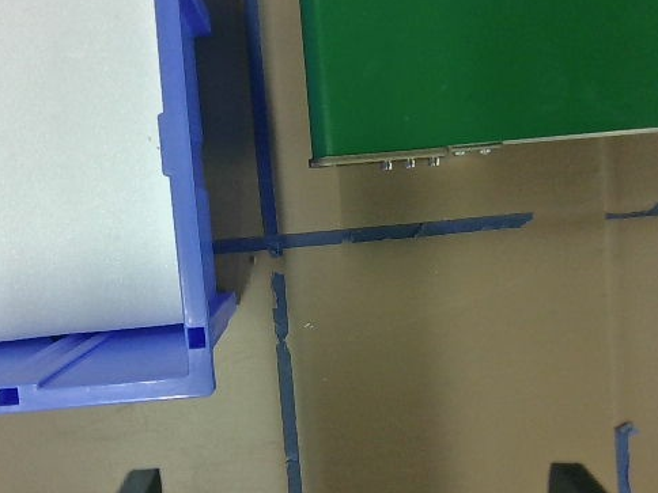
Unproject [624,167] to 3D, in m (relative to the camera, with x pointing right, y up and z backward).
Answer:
(0.204, 0.054, -0.444)

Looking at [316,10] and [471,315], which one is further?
[471,315]

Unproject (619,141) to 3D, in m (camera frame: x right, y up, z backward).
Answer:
(0.200, 0.072, -0.443)

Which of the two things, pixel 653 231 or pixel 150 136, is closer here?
pixel 150 136

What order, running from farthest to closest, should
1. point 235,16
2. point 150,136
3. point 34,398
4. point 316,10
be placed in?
point 235,16 → point 150,136 → point 316,10 → point 34,398

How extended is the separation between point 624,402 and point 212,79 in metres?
0.367

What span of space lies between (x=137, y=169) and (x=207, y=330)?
0.477 feet

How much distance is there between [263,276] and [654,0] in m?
0.291

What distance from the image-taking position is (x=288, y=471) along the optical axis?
1.466 feet

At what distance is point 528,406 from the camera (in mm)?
451

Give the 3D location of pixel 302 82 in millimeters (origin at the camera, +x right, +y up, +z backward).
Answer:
(-18, 113, -432)

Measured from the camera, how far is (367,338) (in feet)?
1.456

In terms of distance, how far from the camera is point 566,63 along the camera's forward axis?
1.209 ft

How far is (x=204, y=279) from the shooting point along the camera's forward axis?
0.315 meters

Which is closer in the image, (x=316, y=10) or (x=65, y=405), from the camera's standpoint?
(x=65, y=405)

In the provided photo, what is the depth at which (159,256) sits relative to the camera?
40.1cm

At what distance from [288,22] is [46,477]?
1.192ft

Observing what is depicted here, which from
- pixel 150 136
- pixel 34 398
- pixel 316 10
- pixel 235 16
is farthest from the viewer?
pixel 235 16

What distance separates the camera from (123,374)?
32.0 cm

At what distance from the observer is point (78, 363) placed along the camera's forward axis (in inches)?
13.61

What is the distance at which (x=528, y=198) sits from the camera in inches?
17.42

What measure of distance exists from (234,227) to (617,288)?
10.68 inches

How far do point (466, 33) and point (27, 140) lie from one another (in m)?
0.278
